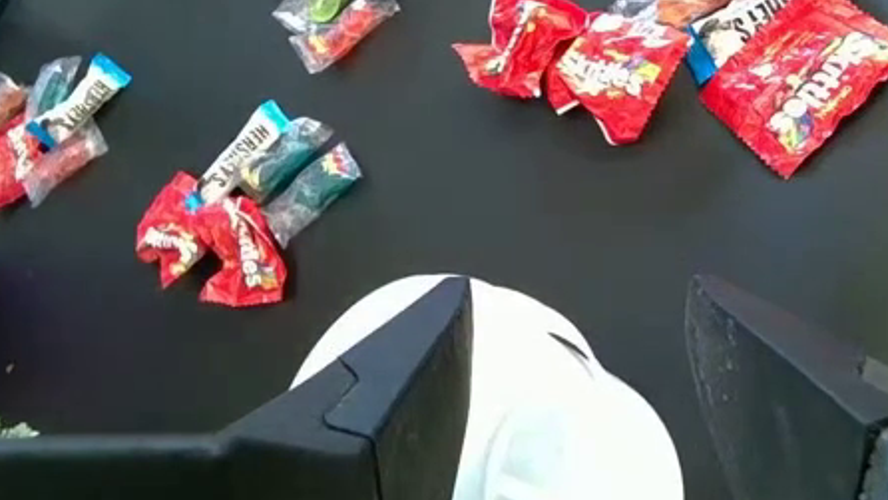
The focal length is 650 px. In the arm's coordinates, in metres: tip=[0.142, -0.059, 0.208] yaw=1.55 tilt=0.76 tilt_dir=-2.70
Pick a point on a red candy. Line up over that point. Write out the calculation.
Red candy: pixel (805, 72)
Spot straight below the gripper: (732, 361)
Gap right in the image ≈ 0.047 m
Gap up in the image ≈ 0.132 m
Image right, in the arm's axes = (cos(yaw), sin(yaw)) = (cos(1.55), sin(1.55)) = (0.021, 1.000)
Image up, in the arm's axes = (-sin(yaw), cos(yaw)) = (-1.000, 0.021)
Move = gap right × image right + gap up × image up = 0.047 × (0.021, 1.000) + 0.132 × (-1.000, 0.021) = (-0.131, 0.050) m
Goal = tip + move = (0.142, -0.059) + (-0.131, 0.050) = (0.011, -0.009) m
Length of the move = √((-0.131)² + 0.050²) = 0.140 m
Lined up before moving (within 0.02 m)? 0.140 ≥ 0.02, so no
